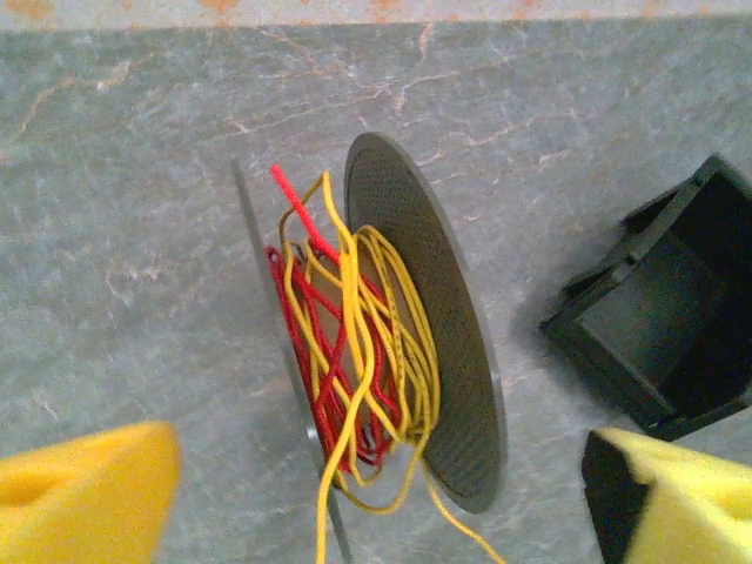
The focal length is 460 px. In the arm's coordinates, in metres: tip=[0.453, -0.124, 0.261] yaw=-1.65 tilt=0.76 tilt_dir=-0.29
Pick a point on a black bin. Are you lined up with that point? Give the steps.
Black bin: pixel (653, 322)
Going straight down, the gripper lands at: (312, 432)
Offset right in the image ≈ 0.280 m
Offset up in the image ≈ 0.082 m
Image right, in the arm's axes = (cos(yaw), sin(yaw)) = (cos(-1.65), sin(-1.65)) = (-0.079, -0.997)
Image up, in the arm's axes = (-sin(yaw), cos(yaw)) = (0.997, -0.079)
Move = offset right × image right + offset up × image up = 0.280 × (-0.079, -0.997) + 0.082 × (0.997, -0.079) = (0.060, -0.286) m
Goal = tip + move = (0.453, -0.124) + (0.060, -0.286) = (0.513, -0.410) m
Distance to move = √(0.060² + (-0.286)²) = 0.292 m
Lined up (within 0.02 m)? 0.292 ≥ 0.02, so no
